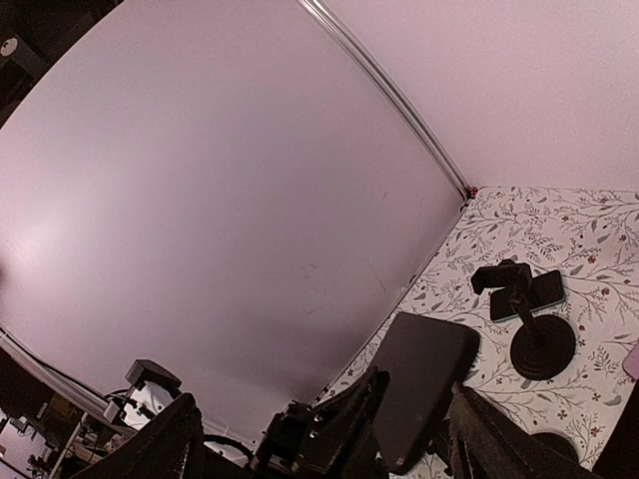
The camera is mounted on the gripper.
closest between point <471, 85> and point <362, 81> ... point <471, 85>
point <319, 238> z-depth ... 30 inches
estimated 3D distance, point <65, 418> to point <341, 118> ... 42 inches
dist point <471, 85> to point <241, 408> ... 35 inches
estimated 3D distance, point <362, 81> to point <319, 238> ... 15 inches
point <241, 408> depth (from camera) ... 29 inches
